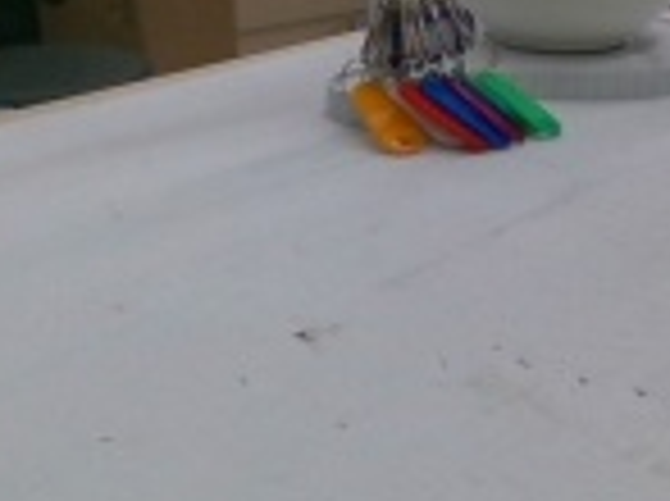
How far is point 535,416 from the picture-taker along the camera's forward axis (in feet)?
0.79

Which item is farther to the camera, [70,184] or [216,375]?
[70,184]

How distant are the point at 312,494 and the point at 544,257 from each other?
14.1 centimetres

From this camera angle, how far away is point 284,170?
39.7 centimetres

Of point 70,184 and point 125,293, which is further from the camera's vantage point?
point 70,184

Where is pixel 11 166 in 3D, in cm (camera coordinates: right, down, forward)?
(-13.4, -3.5, 40.7)

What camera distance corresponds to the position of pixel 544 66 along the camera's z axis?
1.672 feet

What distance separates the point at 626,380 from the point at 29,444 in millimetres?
147

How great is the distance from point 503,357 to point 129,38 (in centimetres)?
215.7

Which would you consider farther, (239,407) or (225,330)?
(225,330)

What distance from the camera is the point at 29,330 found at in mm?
277

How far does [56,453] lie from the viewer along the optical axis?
22.6 centimetres

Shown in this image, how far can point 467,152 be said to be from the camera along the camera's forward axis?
0.42 metres

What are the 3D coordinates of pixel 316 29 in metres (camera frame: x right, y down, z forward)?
(-0.063, -0.737, 3.263)

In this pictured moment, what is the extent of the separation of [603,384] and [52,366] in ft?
0.47

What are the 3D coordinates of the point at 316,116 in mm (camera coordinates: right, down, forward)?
(-9, -64, 466)

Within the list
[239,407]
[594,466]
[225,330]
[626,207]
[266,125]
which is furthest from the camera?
[266,125]

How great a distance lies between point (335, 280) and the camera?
1.007ft

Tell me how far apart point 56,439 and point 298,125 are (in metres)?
0.25

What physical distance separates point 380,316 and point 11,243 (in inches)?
5.20

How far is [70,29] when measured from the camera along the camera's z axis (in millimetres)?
2410

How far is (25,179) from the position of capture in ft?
1.28

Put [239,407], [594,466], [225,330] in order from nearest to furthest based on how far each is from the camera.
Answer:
[594,466], [239,407], [225,330]
